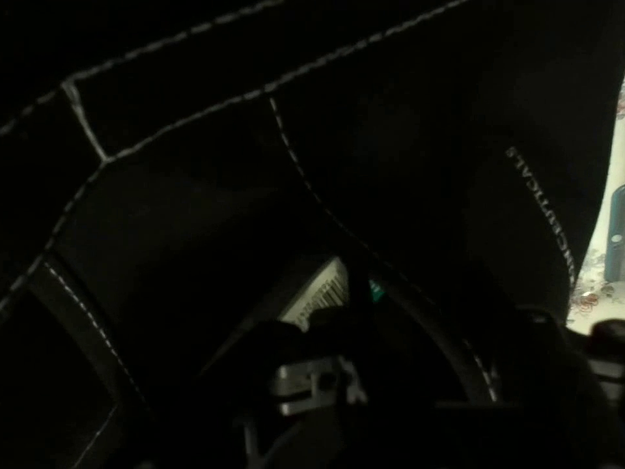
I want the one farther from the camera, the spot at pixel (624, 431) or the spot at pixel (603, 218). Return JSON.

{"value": "spot at pixel (603, 218)"}

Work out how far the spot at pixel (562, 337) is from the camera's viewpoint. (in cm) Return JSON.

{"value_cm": 11.6}

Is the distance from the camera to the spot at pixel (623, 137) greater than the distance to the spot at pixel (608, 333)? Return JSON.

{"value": true}

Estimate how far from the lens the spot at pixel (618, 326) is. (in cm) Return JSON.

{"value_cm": 11.6}

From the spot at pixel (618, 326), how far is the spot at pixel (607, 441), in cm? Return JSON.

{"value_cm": 5.3}

